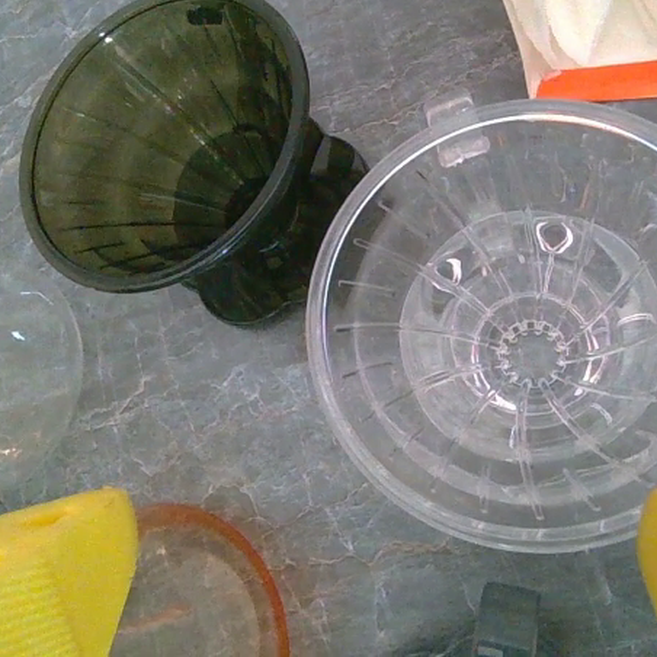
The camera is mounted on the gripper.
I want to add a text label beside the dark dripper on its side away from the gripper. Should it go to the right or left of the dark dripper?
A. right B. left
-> B
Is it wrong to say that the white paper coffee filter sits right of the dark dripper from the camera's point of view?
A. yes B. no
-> B
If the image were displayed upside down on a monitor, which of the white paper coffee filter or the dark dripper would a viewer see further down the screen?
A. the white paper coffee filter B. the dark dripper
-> A
